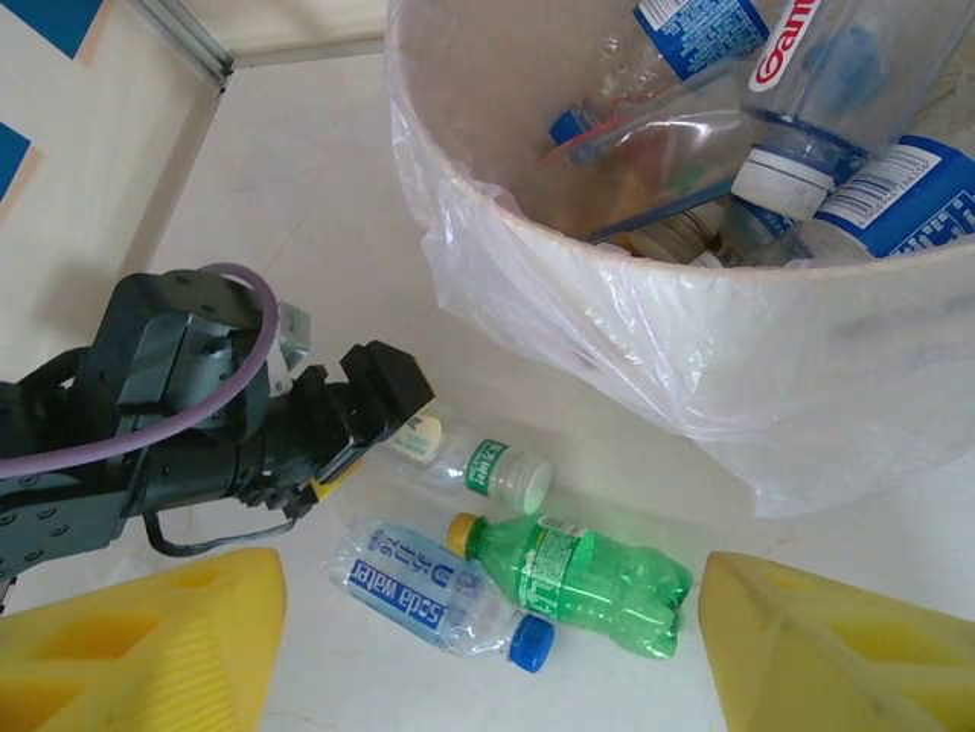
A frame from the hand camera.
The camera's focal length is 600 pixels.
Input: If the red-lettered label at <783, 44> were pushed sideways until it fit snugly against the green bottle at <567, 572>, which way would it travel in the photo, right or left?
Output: left
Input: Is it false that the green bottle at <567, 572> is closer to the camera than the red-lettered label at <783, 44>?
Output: yes
